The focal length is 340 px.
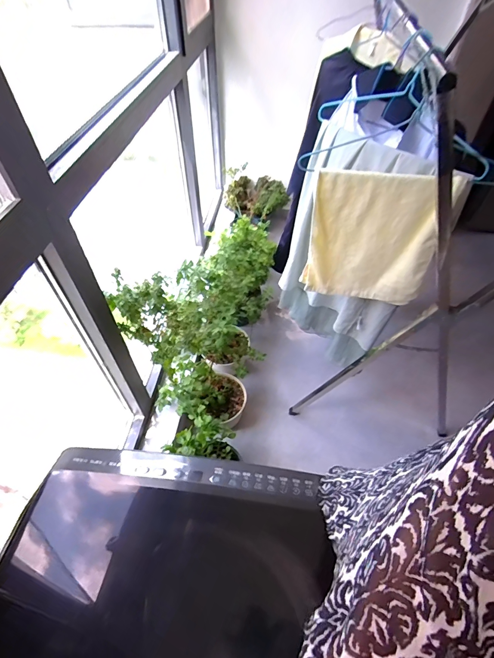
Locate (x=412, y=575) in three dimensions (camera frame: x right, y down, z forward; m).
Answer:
(0.097, 0.145, 0.201)

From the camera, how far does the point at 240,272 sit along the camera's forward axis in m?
1.517

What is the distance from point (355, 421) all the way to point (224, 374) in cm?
62.6

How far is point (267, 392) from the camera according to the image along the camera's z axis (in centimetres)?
154.7

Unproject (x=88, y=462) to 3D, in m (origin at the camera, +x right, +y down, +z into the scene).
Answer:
(-0.254, 0.213, 0.547)

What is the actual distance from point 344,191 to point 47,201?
0.611m

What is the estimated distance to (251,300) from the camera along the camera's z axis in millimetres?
1558

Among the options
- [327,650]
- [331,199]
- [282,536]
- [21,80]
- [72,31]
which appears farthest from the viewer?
[21,80]

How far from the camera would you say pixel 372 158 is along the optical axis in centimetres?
83.1

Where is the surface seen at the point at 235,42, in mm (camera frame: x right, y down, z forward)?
(-57, -1429, 1706)

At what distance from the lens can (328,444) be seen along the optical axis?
149.2cm

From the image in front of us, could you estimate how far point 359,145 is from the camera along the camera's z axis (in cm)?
79.4

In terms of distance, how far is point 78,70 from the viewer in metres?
1.709

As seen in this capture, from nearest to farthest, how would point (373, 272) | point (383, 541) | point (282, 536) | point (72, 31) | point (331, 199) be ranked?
point (383, 541) → point (282, 536) → point (331, 199) → point (373, 272) → point (72, 31)

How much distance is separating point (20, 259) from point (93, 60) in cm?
157.2

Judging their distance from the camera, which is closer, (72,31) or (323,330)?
(323,330)

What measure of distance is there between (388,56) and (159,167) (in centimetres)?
101.1

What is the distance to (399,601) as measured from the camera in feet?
0.671

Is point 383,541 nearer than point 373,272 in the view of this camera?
Yes

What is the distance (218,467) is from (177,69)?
1379mm

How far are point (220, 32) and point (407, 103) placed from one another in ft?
4.744

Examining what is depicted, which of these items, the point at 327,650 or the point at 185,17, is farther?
the point at 185,17

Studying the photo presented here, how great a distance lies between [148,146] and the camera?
1.553 m
